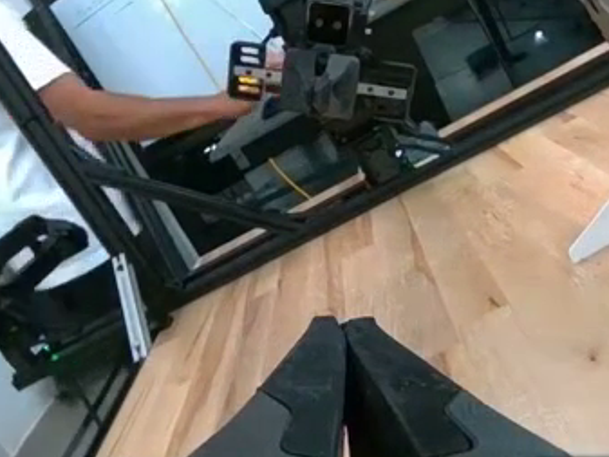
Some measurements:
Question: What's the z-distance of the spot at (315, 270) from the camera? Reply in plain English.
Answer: The distance from the camera to the spot at (315, 270) comes out to 0.688 meters.

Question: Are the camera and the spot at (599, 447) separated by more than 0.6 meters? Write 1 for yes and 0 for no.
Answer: 0

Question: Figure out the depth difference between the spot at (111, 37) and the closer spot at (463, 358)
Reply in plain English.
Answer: Compared with the spot at (463, 358), the spot at (111, 37) is farther from the lens by 2.663 meters.

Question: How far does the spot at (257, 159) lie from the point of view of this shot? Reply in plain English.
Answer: The image puts the spot at (257, 159) at a depth of 1.172 meters.

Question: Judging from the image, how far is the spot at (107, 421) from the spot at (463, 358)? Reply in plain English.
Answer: The real-world distance between the spot at (107, 421) and the spot at (463, 358) is approximately 0.401 meters.

